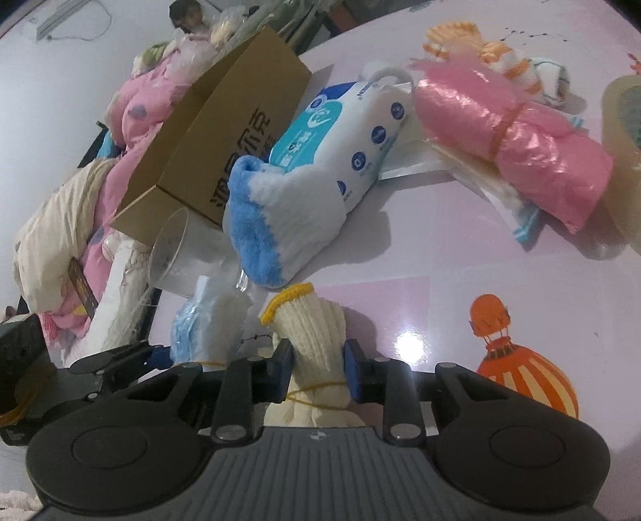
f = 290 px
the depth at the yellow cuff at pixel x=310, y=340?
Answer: approximately 0.133 meters
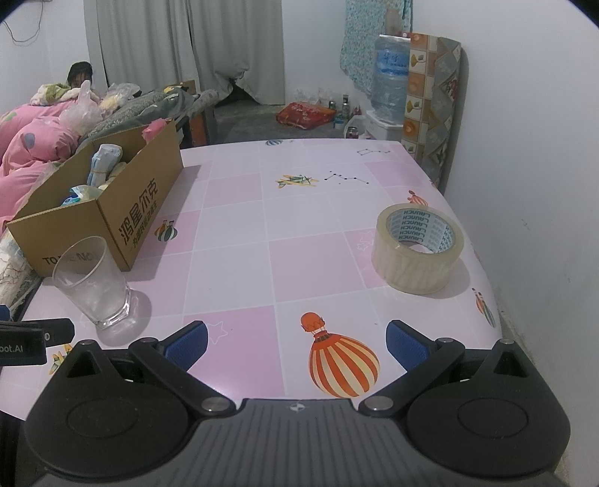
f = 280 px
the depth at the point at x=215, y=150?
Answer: approximately 0.592 meters
